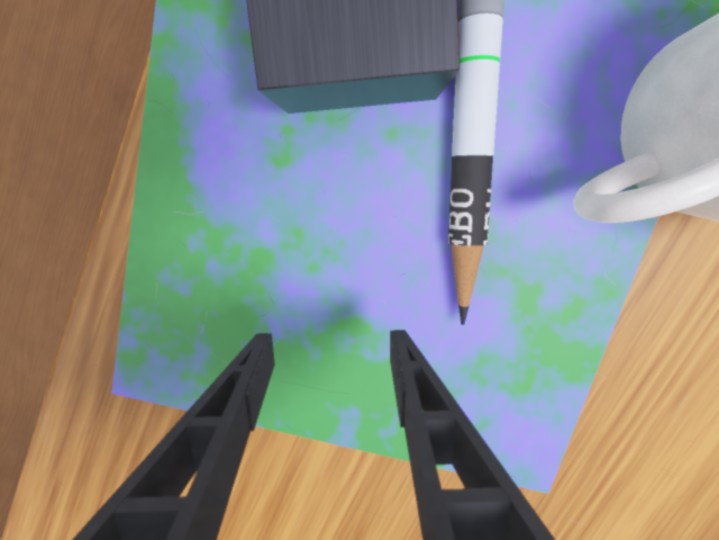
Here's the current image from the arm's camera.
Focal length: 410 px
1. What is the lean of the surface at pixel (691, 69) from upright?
4°
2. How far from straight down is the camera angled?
13°
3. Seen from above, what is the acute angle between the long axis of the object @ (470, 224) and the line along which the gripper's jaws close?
89°
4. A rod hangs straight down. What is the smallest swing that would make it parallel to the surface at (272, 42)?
90°
